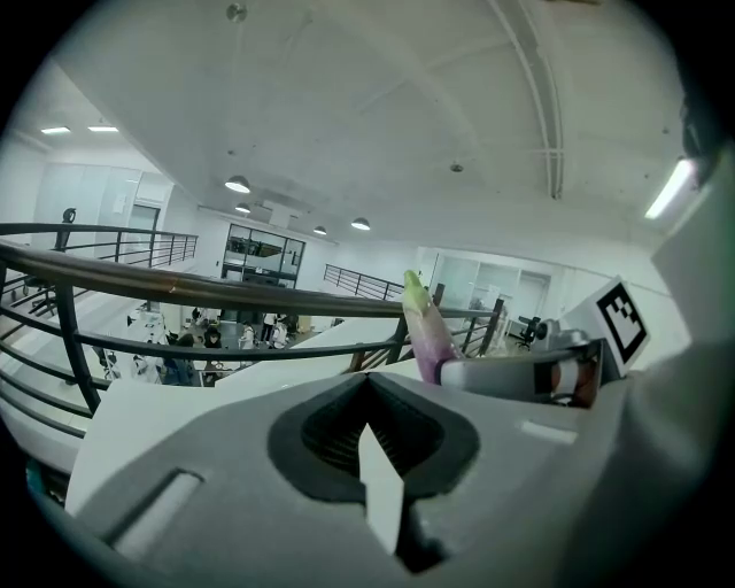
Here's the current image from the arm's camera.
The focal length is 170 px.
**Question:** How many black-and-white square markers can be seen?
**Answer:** There is one black-and-white square marker.

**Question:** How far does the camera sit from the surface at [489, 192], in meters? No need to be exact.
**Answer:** 3.2m

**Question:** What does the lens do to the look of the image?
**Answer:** Fisheye distortion with dark corners.

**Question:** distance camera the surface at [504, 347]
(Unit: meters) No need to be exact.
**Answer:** 4.5m

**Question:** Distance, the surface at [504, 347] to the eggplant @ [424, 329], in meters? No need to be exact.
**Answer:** 6.3m

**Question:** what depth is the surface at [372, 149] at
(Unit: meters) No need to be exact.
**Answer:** 3.0m

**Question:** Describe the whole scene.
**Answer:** A wide-angle camera looks past a pale gripper toward an upper-level railing in a bright indoor space with white walls and ceiling. A purple and green object that looks like a toy vegetable stands near the gripper. Beyond the railing, people and furniture can be seen on a lower floor.

